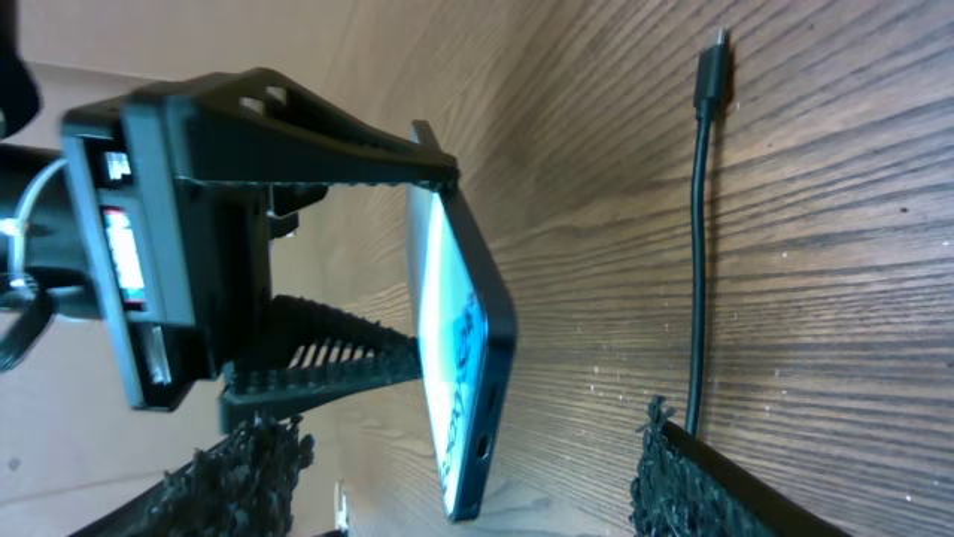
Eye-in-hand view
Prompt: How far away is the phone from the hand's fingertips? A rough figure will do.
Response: Roughly 3 cm.

